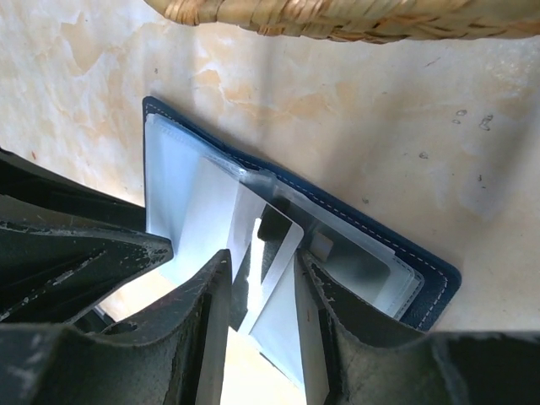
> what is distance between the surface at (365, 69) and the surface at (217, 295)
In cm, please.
8.1 centimeters
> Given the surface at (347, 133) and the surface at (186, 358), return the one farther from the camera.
the surface at (347, 133)
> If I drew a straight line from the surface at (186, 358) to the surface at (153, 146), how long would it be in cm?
13.8 centimeters
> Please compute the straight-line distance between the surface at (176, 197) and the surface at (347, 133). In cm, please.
9.4 centimeters
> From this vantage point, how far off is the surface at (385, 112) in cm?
11.3 centimeters
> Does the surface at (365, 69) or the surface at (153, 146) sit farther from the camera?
the surface at (153, 146)
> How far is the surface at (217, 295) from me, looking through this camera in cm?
10.1 centimeters
